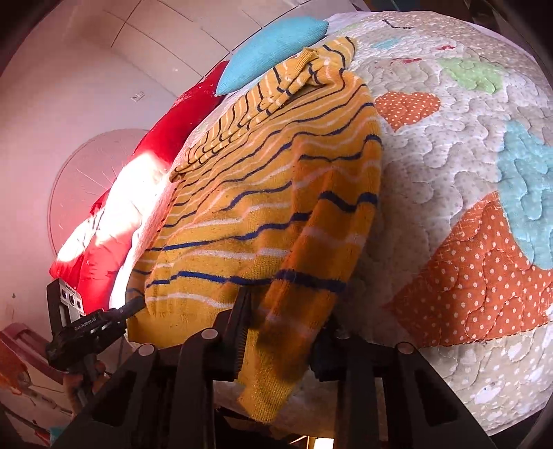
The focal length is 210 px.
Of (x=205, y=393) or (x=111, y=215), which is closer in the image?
(x=205, y=393)

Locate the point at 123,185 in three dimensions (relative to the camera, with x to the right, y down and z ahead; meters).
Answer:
(-0.506, -0.178, 0.577)

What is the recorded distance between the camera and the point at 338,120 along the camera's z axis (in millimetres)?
145

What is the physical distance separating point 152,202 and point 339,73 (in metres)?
0.677

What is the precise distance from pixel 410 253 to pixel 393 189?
0.040 m

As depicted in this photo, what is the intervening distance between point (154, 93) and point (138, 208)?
80.04 inches

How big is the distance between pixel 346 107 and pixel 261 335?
177 millimetres

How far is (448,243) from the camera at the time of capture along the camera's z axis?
74 mm

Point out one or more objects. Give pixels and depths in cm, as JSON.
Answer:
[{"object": "quilt", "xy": [449, 214], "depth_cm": 7.7}]

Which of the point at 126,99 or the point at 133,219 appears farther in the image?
the point at 126,99

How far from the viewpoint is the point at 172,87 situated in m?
1.805

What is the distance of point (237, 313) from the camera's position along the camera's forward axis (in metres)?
0.091

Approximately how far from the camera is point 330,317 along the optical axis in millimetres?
88

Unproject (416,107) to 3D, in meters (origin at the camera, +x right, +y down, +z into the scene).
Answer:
(0.108, -0.098, 0.109)

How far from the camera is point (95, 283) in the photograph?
479mm

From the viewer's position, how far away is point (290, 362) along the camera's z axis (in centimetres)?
8.0

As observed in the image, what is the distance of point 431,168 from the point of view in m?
0.091

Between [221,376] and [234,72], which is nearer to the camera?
[221,376]
